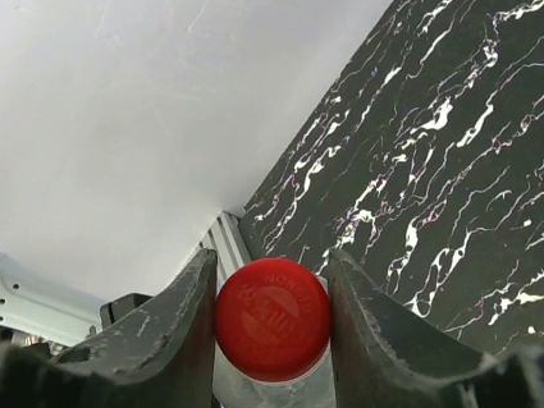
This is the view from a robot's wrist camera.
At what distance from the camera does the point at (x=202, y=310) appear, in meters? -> 0.109 m
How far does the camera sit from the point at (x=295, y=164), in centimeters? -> 74.9 cm
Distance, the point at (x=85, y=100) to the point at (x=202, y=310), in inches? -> 26.7 in
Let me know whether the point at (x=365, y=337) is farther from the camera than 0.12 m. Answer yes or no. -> No
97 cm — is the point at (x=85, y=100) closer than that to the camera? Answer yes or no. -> Yes
